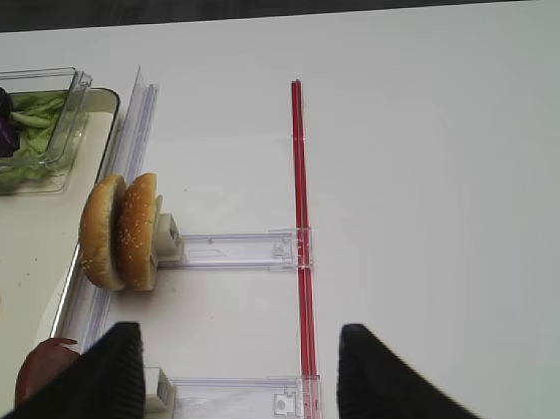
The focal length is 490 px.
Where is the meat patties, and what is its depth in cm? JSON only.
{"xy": [43, 366], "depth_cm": 30.4}
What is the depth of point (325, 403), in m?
0.091
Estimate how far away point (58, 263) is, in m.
0.423
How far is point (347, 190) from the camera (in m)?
0.447
